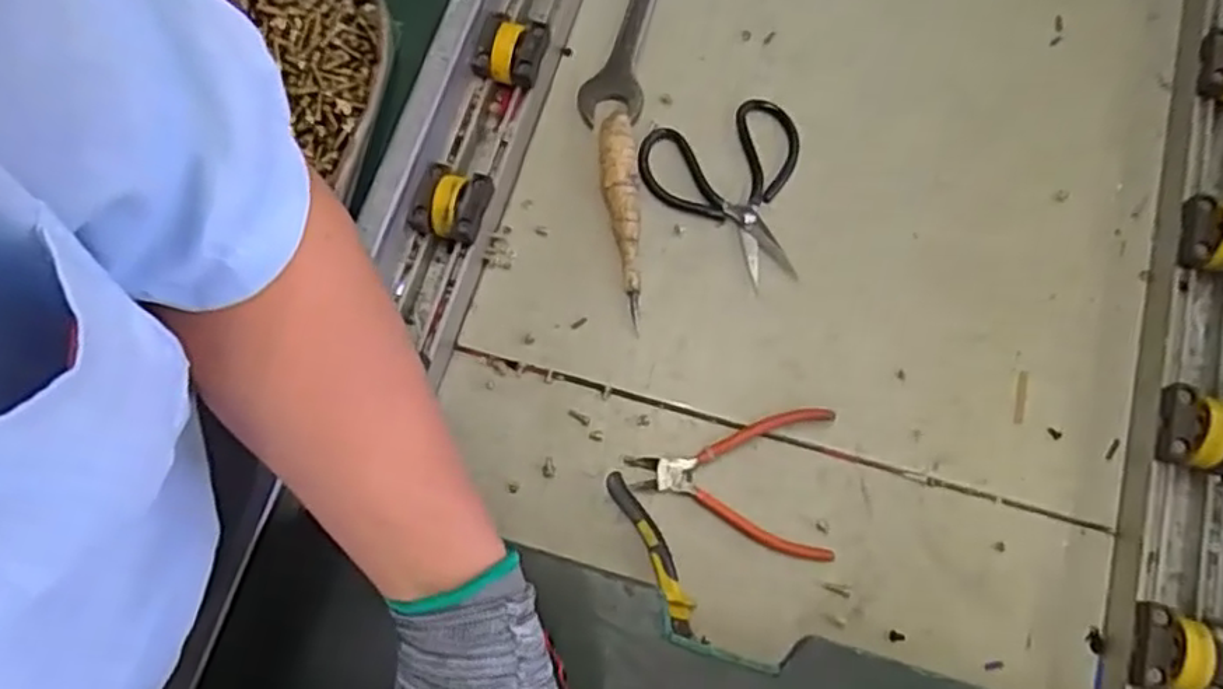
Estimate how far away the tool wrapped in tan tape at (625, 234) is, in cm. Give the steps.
Edges: (620, 108), (633, 328)
Real size parallel to the image plane ≈ 17.5 cm
Size in pixels = sqrt((633 - 620)^2 + (328 - 108)^2) = 220 px
Focal length ≈ 830 px
Distance from the camera = focal length * real size / size in pixels = 830 * 17.5 / 220 = 66.0 cm
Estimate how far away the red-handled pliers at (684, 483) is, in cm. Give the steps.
Edges: (624, 459), (834, 558)
Real size parallel to the image plane ≈ 16.8 cm
Size in pixels = sqrt((834 - 624)^2 + (558 - 459)^2) = 232 px
Distance from the camera = focal length * real size / size in pixels = 830 * 16.8 / 232 = 60.1 cm
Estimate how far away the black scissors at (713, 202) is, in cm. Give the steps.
Edges: (757, 99), (757, 289)
Real size parallel to the image plane ≈ 15.3 cm
Size in pixels = 289 - 99 = 190 px
Distance from the camera = focal length * real size / size in pixels = 830 * 15.3 / 190 = 66.8 cm
